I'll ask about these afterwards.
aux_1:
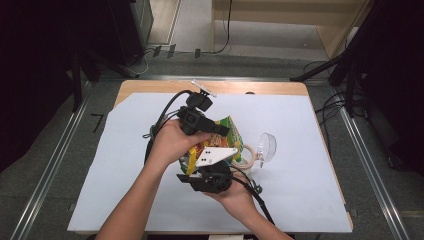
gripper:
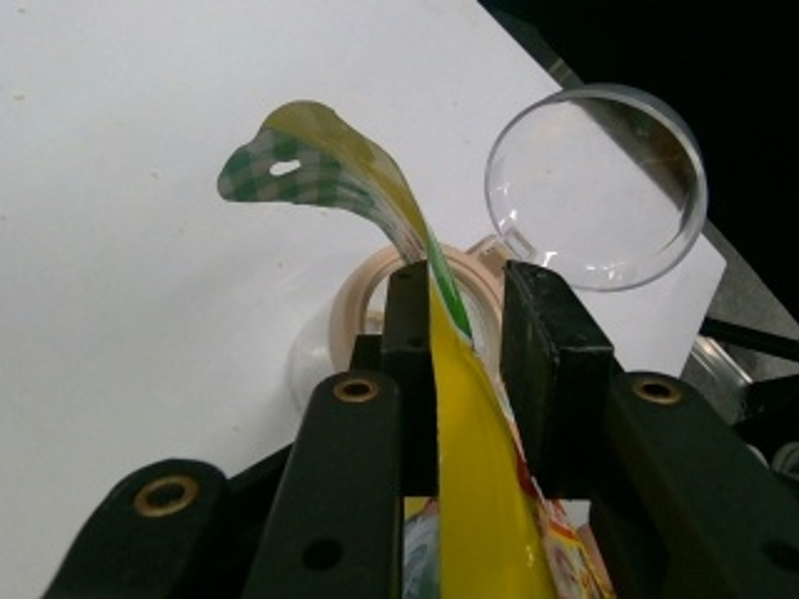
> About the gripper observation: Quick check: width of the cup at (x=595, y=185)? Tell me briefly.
The real-world width of the cup at (x=595, y=185) is close to 7.7 cm.
